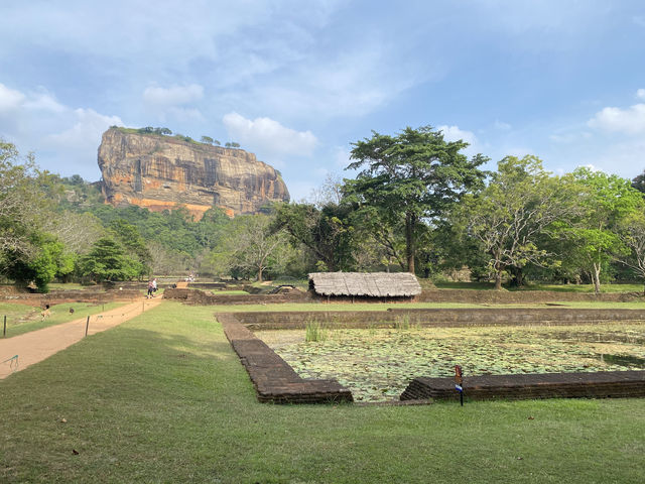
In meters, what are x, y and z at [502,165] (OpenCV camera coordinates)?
(12.16, -5.15, 30.36)

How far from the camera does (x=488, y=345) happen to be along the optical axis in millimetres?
11250

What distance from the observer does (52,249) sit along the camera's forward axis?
78.3ft

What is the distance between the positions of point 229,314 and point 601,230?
27.8m

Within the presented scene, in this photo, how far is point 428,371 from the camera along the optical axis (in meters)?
7.86

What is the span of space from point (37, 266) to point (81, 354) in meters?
18.9

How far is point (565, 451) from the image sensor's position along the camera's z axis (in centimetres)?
352

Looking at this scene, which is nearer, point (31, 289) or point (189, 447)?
point (189, 447)

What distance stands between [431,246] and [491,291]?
11253 millimetres

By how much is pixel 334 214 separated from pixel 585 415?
3026cm

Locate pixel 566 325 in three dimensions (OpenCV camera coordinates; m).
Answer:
(8.97, 3.05, 16.48)

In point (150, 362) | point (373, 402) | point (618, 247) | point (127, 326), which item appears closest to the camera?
point (373, 402)

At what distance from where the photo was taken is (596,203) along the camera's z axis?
100ft

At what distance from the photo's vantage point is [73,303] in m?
18.9

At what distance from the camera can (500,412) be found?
4.84 metres

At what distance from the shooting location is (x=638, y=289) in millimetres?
31797

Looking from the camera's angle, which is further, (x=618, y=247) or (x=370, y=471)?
(x=618, y=247)

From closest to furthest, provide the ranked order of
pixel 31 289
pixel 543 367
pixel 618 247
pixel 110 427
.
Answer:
pixel 110 427 < pixel 543 367 < pixel 31 289 < pixel 618 247

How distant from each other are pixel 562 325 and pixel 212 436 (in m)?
16.2

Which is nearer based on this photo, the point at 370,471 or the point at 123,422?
the point at 370,471

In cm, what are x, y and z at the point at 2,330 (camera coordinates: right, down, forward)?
(-729, 201, 1023)

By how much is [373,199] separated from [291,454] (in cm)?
2851

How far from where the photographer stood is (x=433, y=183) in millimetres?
30531
